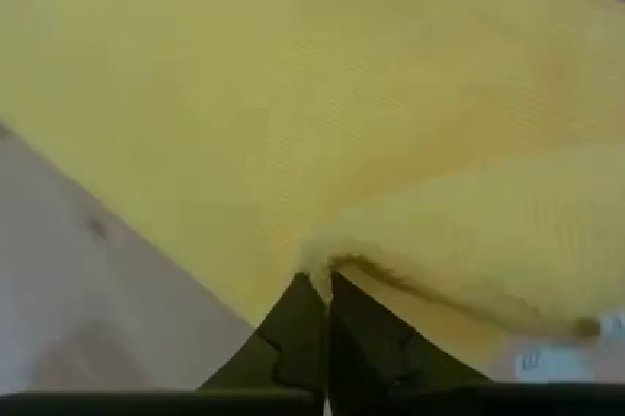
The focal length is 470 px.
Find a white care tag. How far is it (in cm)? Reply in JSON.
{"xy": [545, 364], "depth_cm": 14.8}
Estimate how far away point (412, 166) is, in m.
0.154
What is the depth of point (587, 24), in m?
0.144
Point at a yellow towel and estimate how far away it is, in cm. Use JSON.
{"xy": [393, 109], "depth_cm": 15.5}
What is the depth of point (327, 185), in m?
0.159
